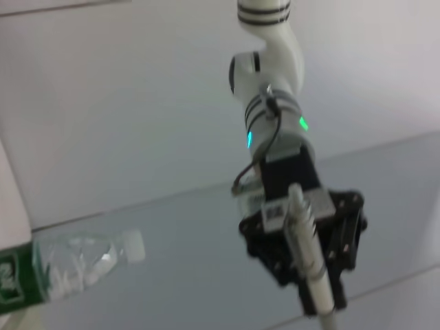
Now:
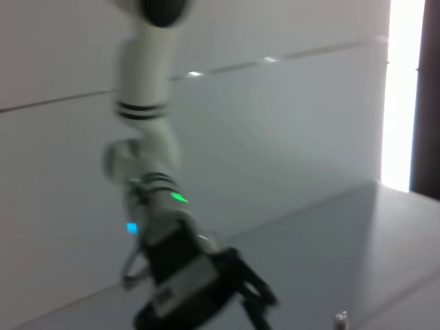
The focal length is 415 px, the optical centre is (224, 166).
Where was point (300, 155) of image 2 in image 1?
[393, 91]
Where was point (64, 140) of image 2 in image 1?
[159, 42]
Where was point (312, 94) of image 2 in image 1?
[421, 24]
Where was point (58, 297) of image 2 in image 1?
[137, 193]
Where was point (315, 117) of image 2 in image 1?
[418, 50]
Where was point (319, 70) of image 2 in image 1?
out of view
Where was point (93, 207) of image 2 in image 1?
[177, 114]
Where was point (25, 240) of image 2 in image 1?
[115, 136]
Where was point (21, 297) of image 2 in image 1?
[106, 187]
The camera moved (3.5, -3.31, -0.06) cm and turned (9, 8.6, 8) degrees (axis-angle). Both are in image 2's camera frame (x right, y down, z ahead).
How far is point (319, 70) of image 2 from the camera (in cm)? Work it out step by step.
In image 1: out of view, so can't triangulate
Estimated depth ≈ 100.2 cm
